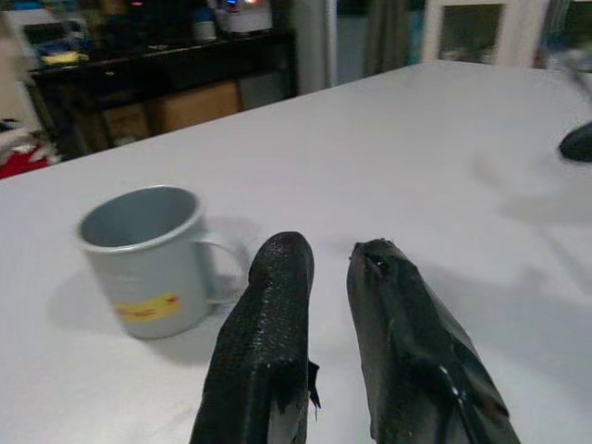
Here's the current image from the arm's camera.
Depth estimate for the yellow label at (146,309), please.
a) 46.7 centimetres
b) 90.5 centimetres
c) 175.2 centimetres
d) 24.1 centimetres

d)

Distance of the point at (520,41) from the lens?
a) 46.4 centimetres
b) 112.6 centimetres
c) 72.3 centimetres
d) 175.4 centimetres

b)

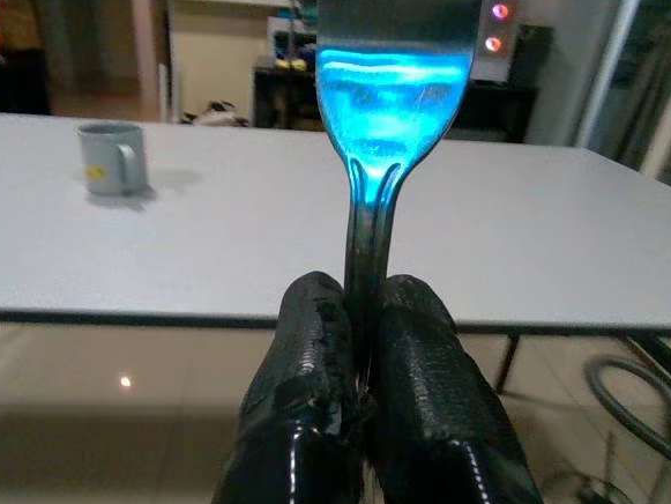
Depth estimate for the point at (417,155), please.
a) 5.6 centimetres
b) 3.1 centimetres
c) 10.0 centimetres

c)

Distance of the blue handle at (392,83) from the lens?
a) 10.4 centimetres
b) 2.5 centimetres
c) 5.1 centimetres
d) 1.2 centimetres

a)

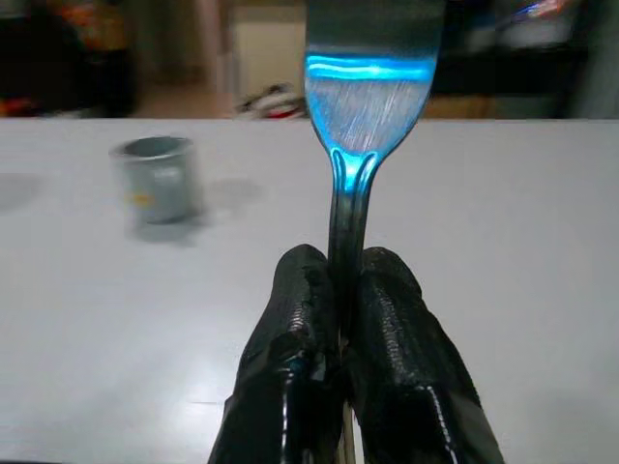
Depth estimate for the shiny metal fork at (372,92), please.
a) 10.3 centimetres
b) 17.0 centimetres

a)

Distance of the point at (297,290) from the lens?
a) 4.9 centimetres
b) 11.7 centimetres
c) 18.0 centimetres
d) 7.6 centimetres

d)

